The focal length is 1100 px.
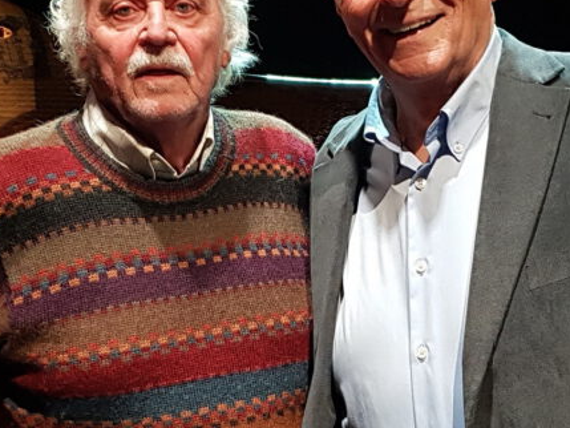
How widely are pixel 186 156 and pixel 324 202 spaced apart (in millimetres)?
214

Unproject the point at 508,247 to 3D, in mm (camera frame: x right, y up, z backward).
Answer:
(274, -42, -1356)

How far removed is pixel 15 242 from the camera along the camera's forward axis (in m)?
1.48

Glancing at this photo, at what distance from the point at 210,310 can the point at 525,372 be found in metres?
0.43

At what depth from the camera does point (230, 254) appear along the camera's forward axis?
1.55m

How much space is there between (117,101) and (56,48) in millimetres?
1316

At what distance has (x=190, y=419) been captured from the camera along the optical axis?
4.80 feet

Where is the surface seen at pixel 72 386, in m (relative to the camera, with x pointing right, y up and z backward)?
(-0.28, -0.23, -1.45)

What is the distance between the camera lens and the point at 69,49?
1.64m

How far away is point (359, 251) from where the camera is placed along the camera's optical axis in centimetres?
157

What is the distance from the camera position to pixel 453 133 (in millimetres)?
1503

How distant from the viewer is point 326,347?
4.98 feet

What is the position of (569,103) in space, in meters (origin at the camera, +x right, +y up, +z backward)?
(0.37, 0.14, -1.43)

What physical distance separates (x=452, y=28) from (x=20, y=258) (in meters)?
0.66

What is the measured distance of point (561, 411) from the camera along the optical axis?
131 centimetres

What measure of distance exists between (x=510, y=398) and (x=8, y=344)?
666 millimetres

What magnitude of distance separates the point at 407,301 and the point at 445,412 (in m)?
0.16

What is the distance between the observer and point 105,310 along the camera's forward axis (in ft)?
4.81
